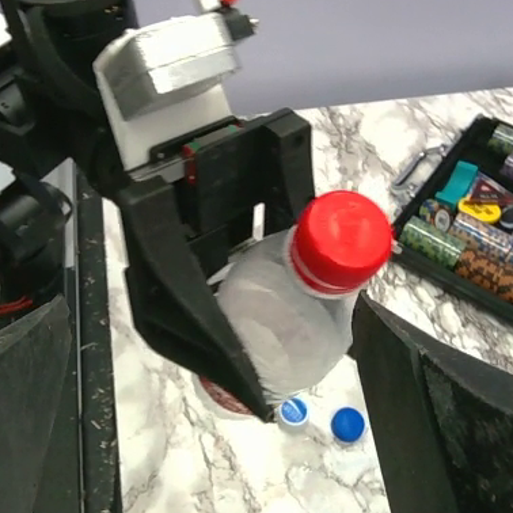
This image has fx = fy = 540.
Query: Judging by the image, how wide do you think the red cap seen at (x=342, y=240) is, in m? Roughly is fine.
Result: 0.04 metres.
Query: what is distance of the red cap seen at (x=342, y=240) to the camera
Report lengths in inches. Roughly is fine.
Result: 7 inches.
